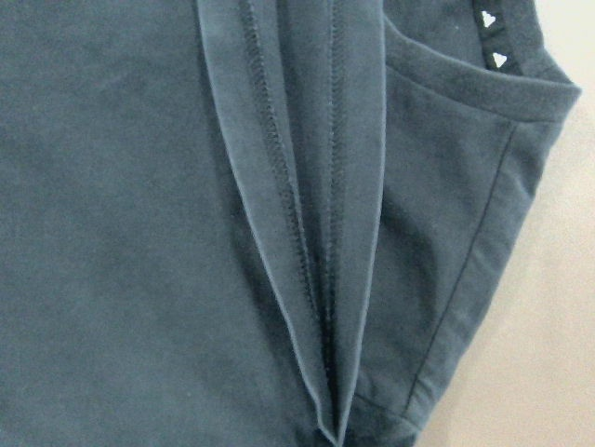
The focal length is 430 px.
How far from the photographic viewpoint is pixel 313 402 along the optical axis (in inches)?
6.48

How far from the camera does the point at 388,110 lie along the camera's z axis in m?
0.18

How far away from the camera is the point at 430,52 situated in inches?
6.98

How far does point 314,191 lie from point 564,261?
106 mm

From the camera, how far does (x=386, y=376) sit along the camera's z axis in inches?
6.45

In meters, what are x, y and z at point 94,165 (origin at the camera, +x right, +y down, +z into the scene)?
(-0.082, -0.023, 0.172)

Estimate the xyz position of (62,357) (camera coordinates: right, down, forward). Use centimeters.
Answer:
(-8.8, 5.0, 16.0)

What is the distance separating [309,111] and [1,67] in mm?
129

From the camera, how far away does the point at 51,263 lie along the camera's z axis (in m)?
0.17

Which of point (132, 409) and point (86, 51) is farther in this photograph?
point (86, 51)

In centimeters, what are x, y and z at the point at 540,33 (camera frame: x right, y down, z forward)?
(10.1, -7.9, 17.9)

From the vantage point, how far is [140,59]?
0.18 metres

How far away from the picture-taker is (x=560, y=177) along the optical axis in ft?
0.59

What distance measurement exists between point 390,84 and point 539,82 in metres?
0.06

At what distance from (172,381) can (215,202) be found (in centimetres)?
7.0

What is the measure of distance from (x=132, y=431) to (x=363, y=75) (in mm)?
162

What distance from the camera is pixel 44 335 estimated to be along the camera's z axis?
161 millimetres

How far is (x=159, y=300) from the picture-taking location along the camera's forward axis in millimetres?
166

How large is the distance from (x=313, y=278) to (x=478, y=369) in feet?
0.24
